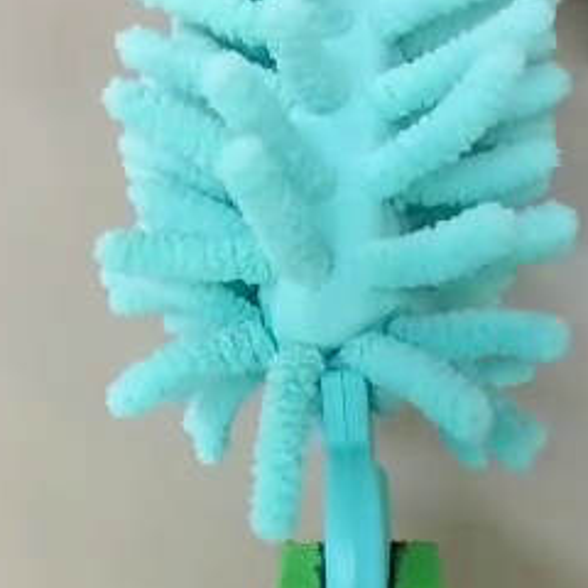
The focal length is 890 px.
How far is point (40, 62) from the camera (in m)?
0.284
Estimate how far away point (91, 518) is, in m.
0.276
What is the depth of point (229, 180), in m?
0.106
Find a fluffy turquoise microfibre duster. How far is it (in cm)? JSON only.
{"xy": [339, 153], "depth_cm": 11.2}
